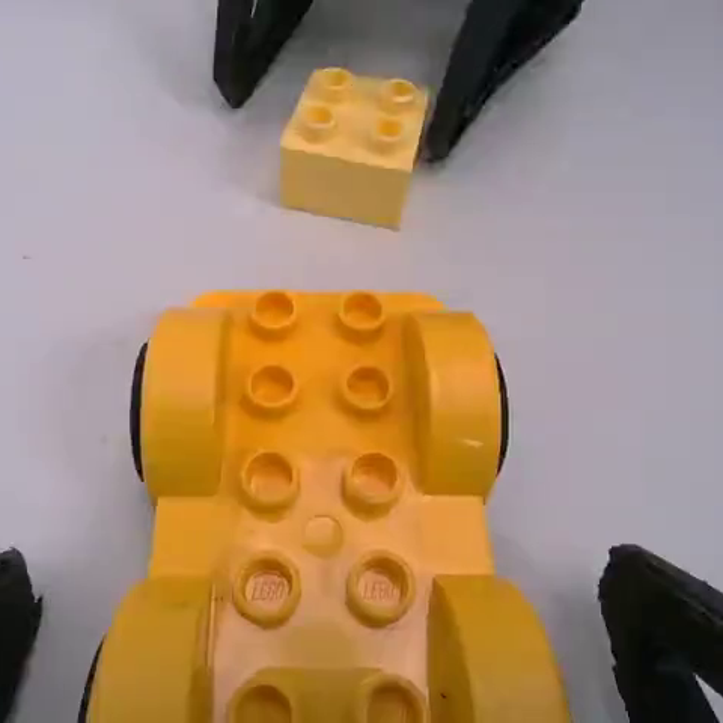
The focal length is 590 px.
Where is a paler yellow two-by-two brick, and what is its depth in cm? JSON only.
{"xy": [353, 148], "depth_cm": 14.2}
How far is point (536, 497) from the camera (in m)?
0.116
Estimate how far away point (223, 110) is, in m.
0.178
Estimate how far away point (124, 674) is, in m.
0.069
